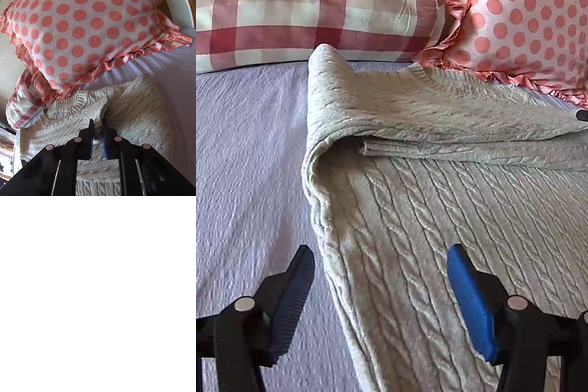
**Question:** What is the distance between the camera and the sweater at <472, 213>? Give it in mm.
**Answer:** 213 mm

**Question:** Can you see whether the spot at <417, 380> or the spot at <318, 232> is farther from the camera?
**Answer:** The spot at <318, 232>

**Question:** Depth to the checked pillow at <294, 13>, please. Give it in mm.
**Answer:** 263 mm

**Question:** What's the as-the-crow-flies distance from the checked pillow at <294, 13> to the sweater at <472, 213>? Give it in mm.
**Answer:** 301 mm

**Question:** Estimate the distance from the camera to the spot at <427, 236>. Give it in mm.
**Answer:** 190 mm

